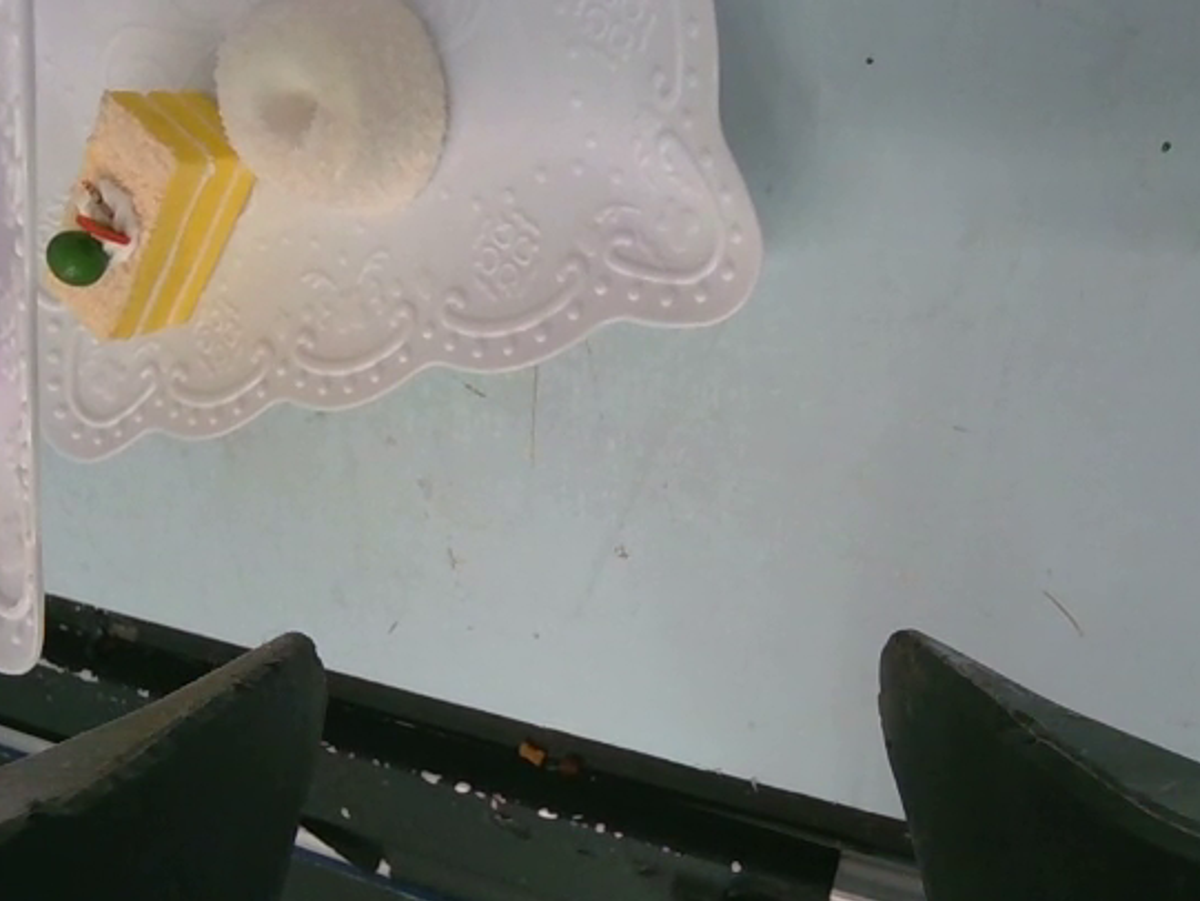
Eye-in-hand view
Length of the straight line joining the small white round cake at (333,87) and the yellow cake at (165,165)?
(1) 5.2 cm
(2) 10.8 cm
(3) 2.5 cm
1
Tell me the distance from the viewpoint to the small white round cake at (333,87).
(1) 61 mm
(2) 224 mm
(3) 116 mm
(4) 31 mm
2
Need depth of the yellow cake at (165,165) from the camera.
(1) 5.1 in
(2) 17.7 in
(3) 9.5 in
3
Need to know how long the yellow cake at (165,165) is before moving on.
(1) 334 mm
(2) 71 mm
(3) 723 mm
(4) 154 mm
2
